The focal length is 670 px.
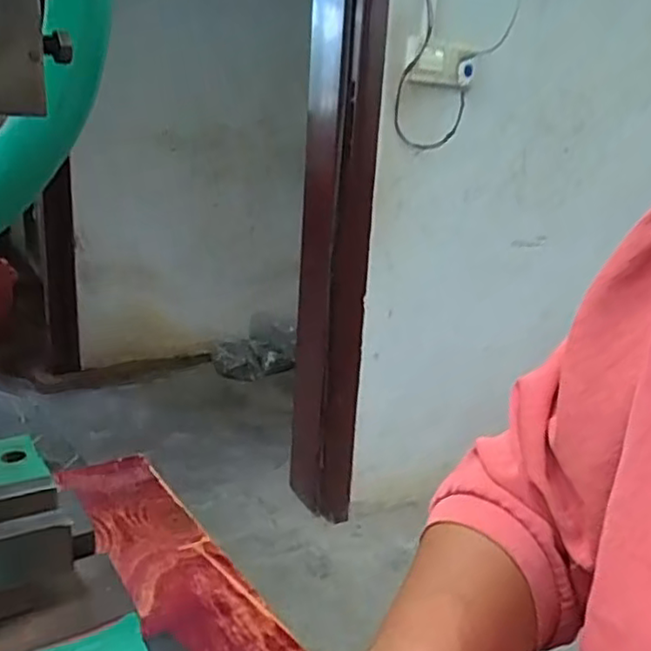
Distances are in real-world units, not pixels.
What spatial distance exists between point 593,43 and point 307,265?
0.89 m

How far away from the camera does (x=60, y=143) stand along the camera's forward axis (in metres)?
0.42

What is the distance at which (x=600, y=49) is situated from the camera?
1.64 metres

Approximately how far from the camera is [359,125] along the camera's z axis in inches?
56.31

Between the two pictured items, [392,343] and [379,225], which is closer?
[379,225]

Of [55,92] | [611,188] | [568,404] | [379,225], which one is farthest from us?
[611,188]

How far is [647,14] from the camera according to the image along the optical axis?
5.433 ft

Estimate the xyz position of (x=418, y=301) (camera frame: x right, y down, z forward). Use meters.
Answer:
(0.238, -0.061, 1.707)

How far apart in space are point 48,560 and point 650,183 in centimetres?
197.4

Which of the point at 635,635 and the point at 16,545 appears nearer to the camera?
the point at 635,635

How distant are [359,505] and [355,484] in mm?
68

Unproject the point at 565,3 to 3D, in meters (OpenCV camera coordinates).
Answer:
(0.545, -0.733, 1.513)

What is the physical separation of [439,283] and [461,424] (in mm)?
442

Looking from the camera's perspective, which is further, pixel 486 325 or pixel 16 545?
pixel 486 325

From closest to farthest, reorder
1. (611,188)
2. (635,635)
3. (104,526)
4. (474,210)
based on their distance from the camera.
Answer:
(635,635) < (104,526) < (474,210) < (611,188)

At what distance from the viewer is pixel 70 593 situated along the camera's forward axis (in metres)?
0.29

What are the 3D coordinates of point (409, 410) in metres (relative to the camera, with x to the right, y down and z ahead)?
(0.228, 0.230, 1.808)

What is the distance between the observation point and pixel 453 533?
0.33 meters

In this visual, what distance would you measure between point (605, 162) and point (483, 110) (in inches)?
19.62

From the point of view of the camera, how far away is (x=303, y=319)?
1872mm

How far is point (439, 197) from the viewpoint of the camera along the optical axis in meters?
1.58

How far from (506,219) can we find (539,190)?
0.12 m

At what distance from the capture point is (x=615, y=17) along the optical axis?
5.313 feet
